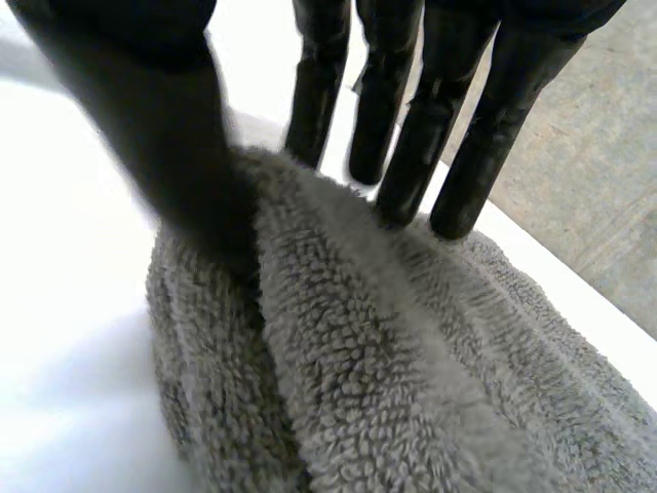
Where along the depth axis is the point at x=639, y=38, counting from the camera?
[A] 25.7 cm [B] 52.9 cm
B
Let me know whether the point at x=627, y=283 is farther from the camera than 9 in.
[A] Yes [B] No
A
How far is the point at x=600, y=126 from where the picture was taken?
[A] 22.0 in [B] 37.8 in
A
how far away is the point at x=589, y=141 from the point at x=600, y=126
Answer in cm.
2.2 cm
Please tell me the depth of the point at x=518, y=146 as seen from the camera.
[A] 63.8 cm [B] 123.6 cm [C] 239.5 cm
A
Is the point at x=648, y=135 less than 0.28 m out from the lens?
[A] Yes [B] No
B
